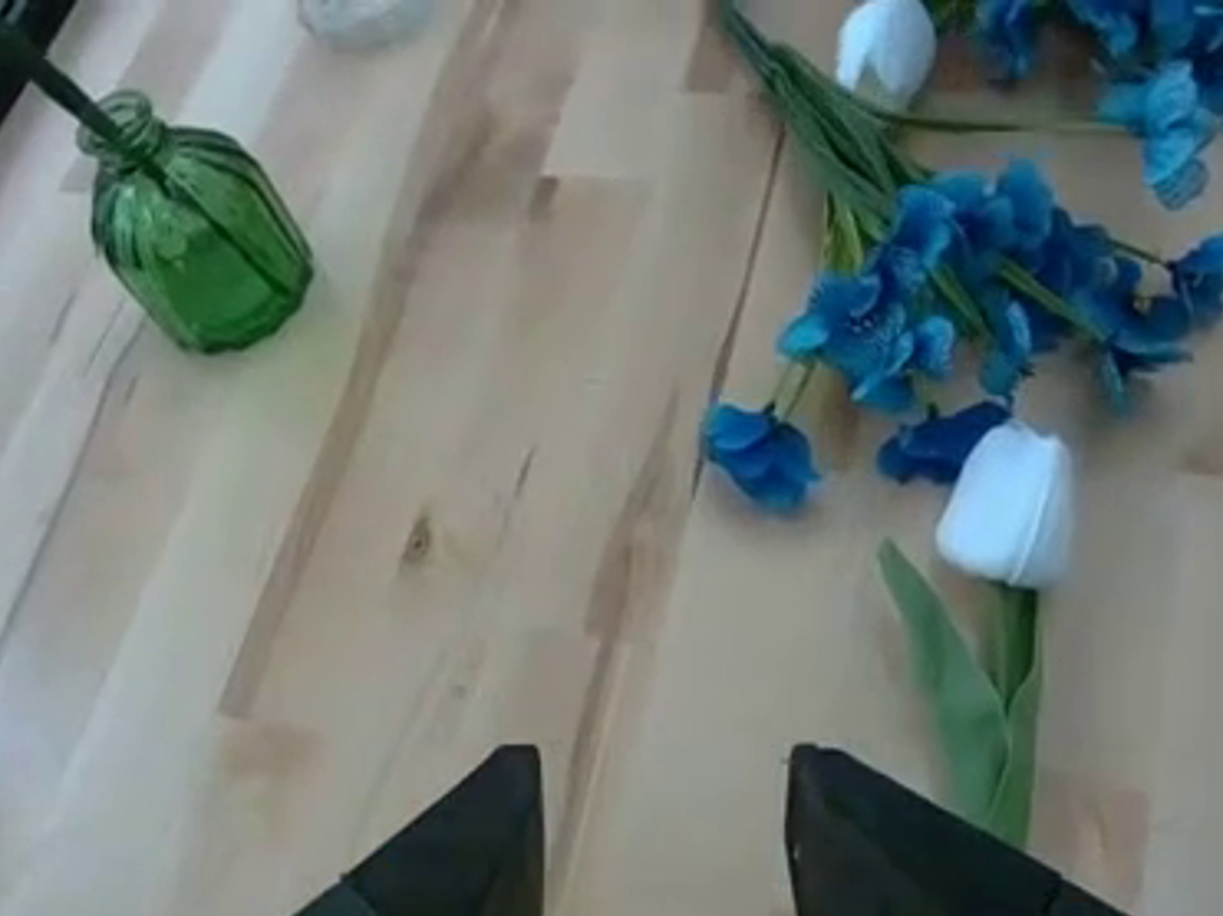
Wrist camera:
Side to side, the width of the white bud at 1003,538 is about 3.0 centimetres.
Checking the white bud at 1003,538 against the green vase, the one with less depth is the white bud.
